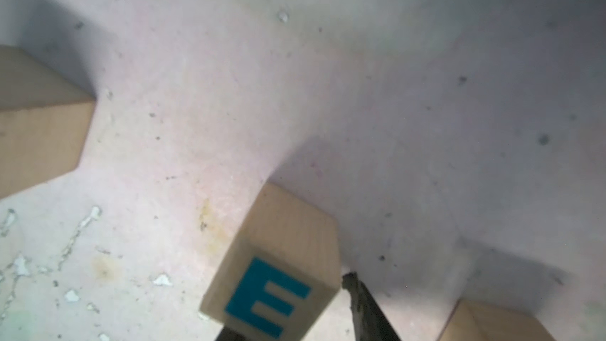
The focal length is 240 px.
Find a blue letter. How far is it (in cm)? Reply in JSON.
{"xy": [249, 293], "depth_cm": 6.0}
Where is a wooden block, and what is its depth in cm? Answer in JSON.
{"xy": [275, 284], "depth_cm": 5.9}
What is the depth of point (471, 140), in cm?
7.2
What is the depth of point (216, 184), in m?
0.084
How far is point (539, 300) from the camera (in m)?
0.085
